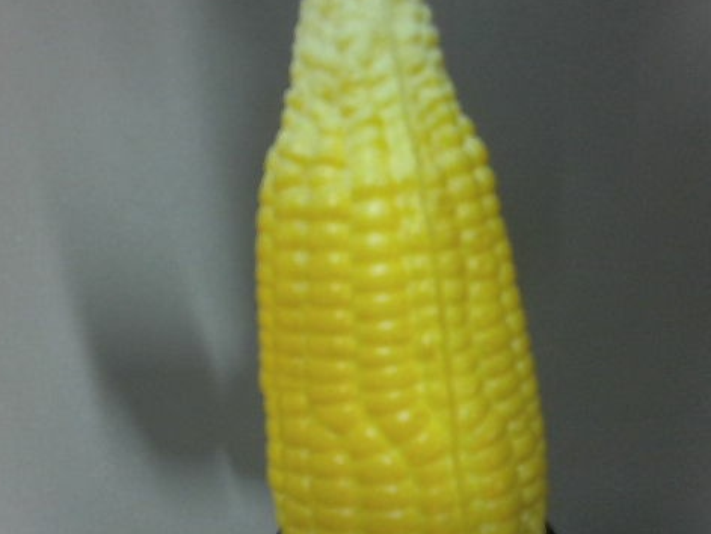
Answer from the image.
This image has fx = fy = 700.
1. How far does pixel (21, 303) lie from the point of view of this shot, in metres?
0.144 m
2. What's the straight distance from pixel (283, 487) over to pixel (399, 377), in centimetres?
2.6 cm
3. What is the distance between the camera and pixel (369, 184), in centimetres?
9.2 cm
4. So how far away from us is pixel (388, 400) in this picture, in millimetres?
94 mm
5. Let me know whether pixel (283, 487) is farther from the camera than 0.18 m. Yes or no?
no
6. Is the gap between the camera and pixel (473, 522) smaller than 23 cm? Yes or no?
yes
